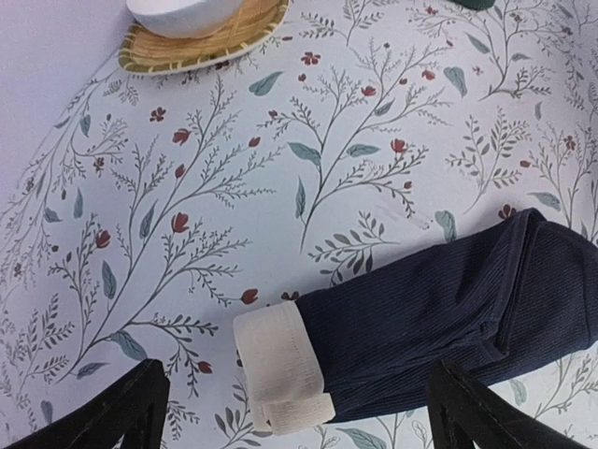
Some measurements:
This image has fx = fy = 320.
estimated depth of point 138,36: 10.1 inches
depth of the underwear seen at 439,327: 5.8 inches
point 505,384 to the underwear seen at 439,327 straight line: 3.1 inches
distance camera to point 505,384: 6.1 inches
point 404,241 camera depth: 7.6 inches
point 396,180 or point 351,401 farther away: Point 396,180
sensor-to-point 485,40 distance: 9.2 inches
